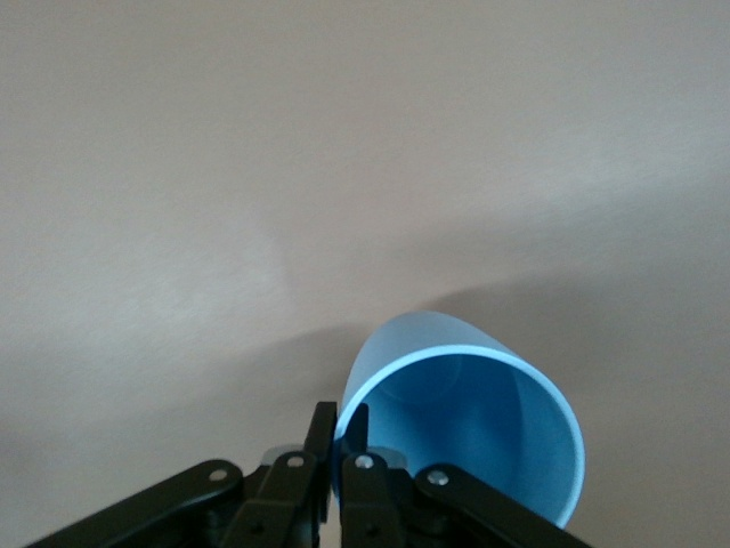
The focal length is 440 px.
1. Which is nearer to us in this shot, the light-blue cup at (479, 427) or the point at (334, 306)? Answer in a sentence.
The light-blue cup at (479, 427) is in front.
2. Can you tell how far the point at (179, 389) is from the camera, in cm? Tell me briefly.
Depth: 30.3 cm.
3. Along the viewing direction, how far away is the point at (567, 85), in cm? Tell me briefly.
About 30.1 cm.
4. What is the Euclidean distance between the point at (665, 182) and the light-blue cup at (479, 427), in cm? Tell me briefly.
approx 23.1 cm
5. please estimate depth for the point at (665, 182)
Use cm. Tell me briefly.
Looks like 30.4 cm.
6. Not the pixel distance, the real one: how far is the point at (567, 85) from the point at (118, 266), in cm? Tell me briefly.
Straight line: 33.1 cm.
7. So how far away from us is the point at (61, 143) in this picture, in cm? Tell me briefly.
29.6 cm or so.
